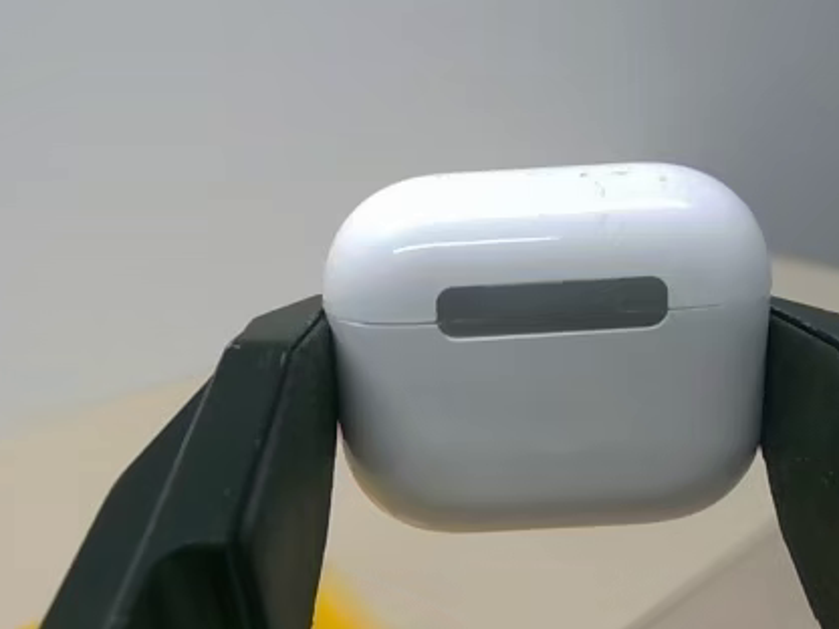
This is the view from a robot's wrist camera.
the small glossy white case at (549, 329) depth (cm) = 8
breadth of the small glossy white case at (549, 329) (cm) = 5
